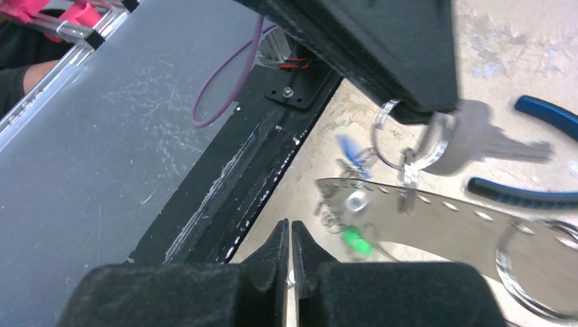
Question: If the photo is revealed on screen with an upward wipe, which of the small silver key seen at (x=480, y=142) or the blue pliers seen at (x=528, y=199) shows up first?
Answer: the blue pliers

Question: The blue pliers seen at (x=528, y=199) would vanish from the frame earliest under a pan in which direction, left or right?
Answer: left

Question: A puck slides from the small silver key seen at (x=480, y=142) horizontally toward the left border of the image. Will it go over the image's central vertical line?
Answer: yes

